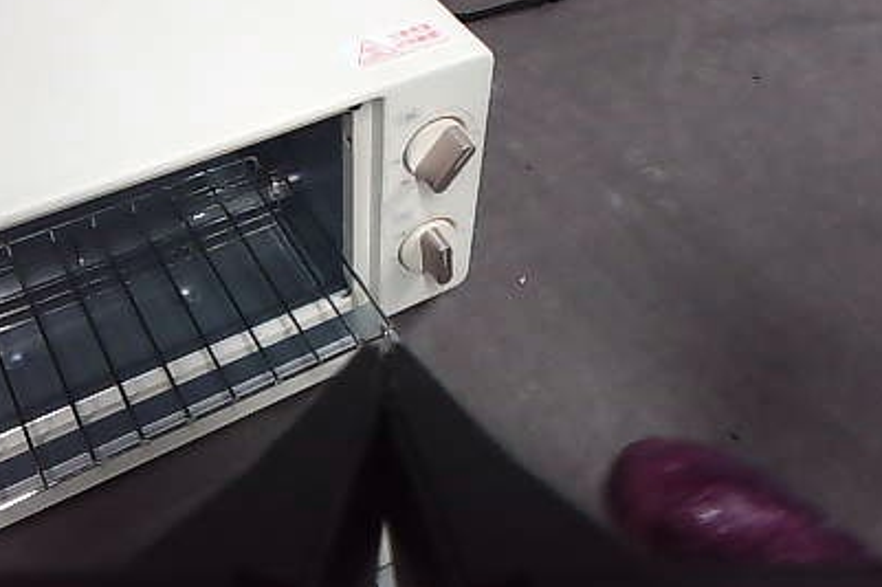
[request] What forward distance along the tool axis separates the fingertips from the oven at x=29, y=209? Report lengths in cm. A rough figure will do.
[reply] Estimated 27 cm.
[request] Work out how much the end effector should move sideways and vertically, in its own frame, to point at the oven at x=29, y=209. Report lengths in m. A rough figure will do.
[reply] It's 0.14 m to the left and 0.08 m down in the gripper's frame.
